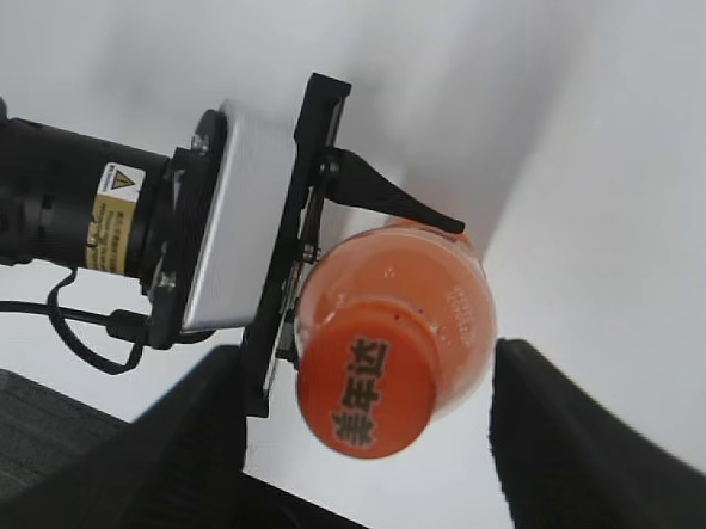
Fingertips to the cap located at (368, 395), what's the distance? Tell me briefly.
0.003 meters.
